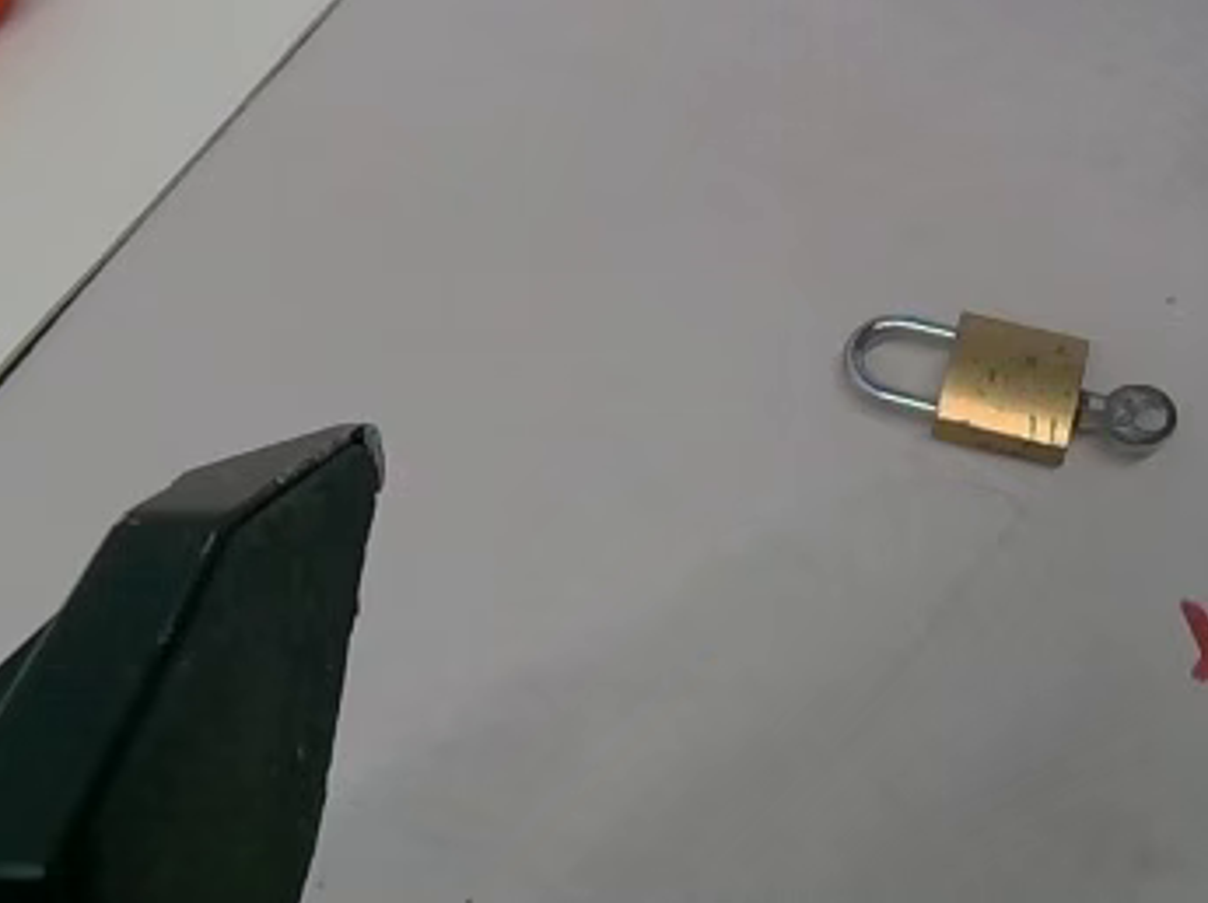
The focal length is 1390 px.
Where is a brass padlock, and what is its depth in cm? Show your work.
Pixel: (1010, 400)
Endpoints: (845, 349), (1175, 427)
Size in the image = √((1175 - 845)² + (427 - 349)²) = 339 px
Actual size ≈ 5.4 cm
Distance from the camera = focal length × actual size / size in the image = 1390 × 5.4 / 339 = 22.1 cm
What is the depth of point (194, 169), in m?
0.268
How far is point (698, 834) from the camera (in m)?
0.189
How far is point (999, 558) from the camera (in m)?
0.209
